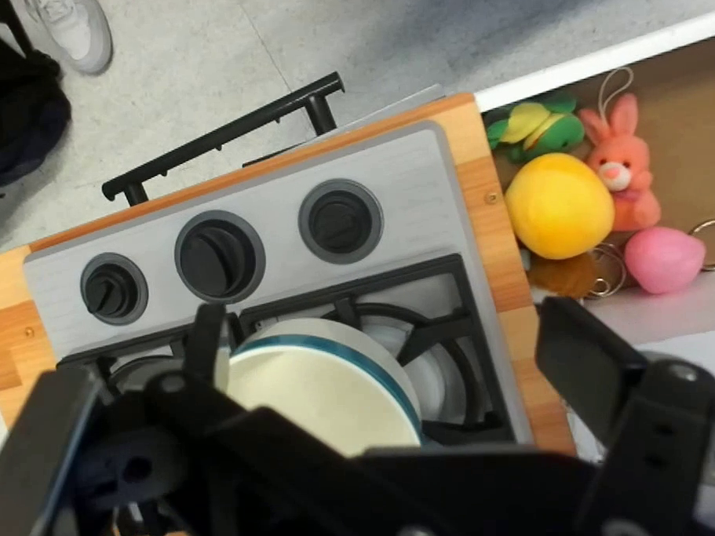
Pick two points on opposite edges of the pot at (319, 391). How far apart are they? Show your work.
Real size ≈ 8.9 cm
Edge pixels: (246, 341), (420, 426)
Apparent size = sqrt((420 - 246)^2 + (426 - 341)^2) = 194 px
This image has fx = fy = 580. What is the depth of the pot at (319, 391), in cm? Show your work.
Distance = focal length * real size / apparent size = 580 * 8.9 / 194 = 26.6 cm
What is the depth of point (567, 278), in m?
0.37
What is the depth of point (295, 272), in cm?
34.2
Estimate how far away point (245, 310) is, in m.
0.35
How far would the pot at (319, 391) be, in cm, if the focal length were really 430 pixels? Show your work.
Distance = focal length * real size / apparent size = 430 * 8.9 / 194 = 19.7 cm
